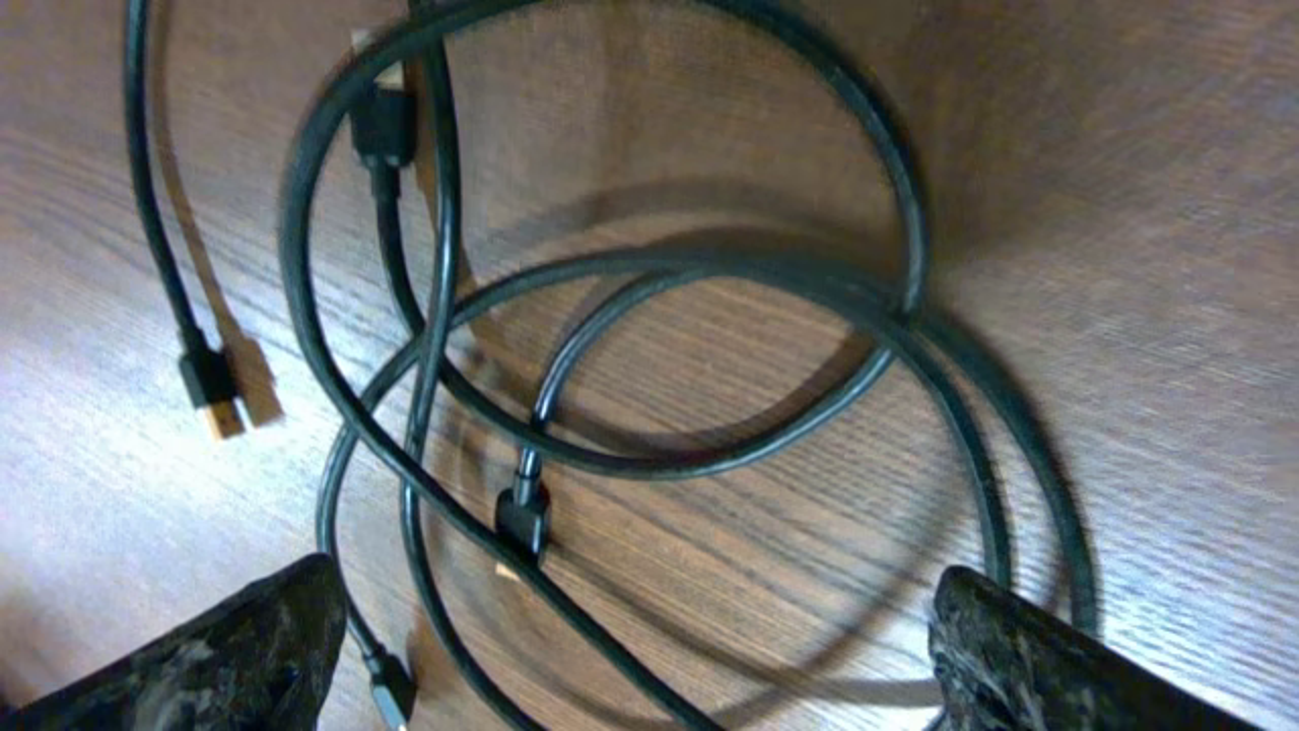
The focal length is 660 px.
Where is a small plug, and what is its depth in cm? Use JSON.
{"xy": [206, 366], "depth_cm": 22.4}
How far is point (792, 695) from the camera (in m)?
0.173
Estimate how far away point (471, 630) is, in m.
0.216
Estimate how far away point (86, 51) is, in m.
0.222
